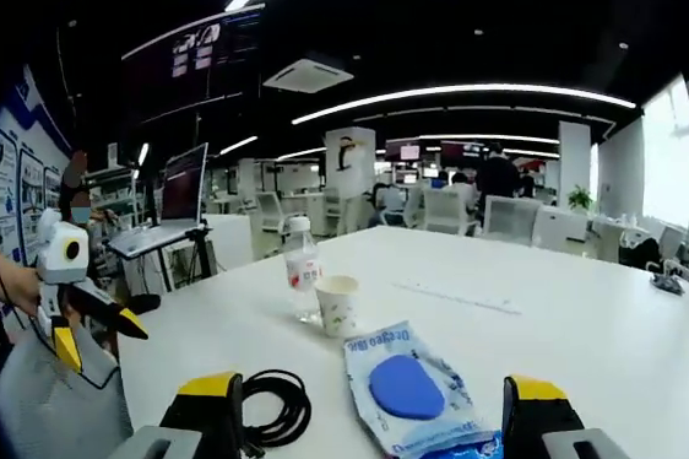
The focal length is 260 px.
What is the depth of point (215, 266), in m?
1.864
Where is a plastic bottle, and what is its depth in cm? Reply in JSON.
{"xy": [300, 253], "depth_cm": 40.7}
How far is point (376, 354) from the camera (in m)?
0.343
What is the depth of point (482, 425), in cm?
20.5
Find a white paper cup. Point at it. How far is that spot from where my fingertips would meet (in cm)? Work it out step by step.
Where the fingertips would meet: at (390, 371), depth: about 12.8 cm
White paper cup: at (334, 318), depth: about 38.1 cm
Forward = object depth - fingertip depth = 38.1 - 12.8 = 25.3 cm
Right of the fingertips: about -6.4 cm
Down from the fingertips: about 2.4 cm
Distance = sqrt(forward^2 + right^2 + down^2) = sqrt(25.3^2 + (-6.4)^2 + 2.4^2) = 26.2 cm
